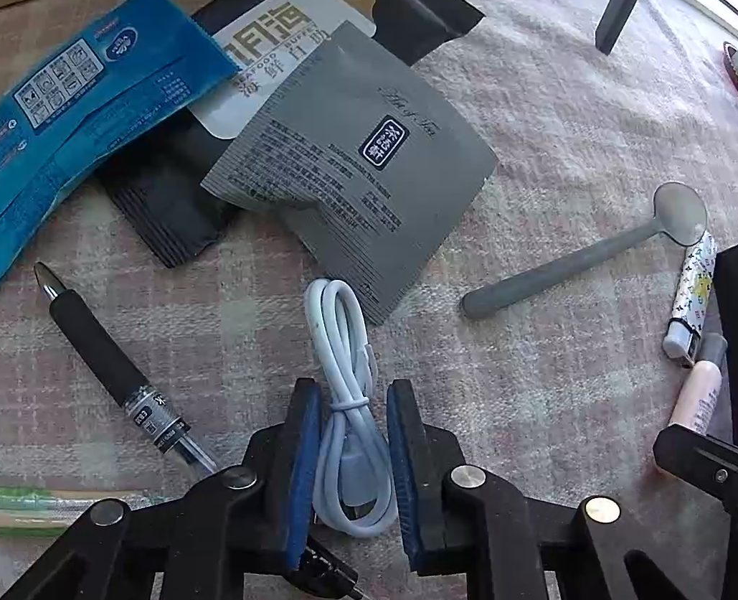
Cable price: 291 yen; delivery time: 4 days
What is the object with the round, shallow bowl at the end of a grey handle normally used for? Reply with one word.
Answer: Scooping
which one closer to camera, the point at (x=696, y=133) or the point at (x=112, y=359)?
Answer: The point at (x=112, y=359), it seems.
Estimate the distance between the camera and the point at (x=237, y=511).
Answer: Estimated at 70 millimetres.
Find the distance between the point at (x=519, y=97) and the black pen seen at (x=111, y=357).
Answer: Roughly 194 millimetres.
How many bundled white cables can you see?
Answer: Just one
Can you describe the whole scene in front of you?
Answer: A table covered with a checked, pale pinkish cloth holds a scatter of small items, including blue, black and grey packets, a pen, a spoon and a couple of small cylindrical objects on the right. In the middle, a coiled white cable lies between two black gripper jaws with blue inner pads.
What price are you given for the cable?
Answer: 291 yen
